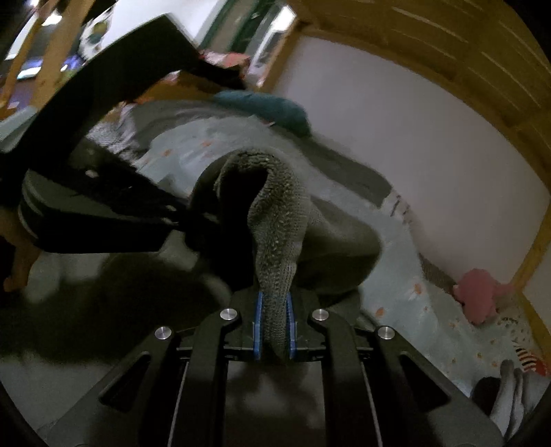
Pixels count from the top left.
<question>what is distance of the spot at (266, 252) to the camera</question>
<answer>Roughly 9.9 cm.</answer>
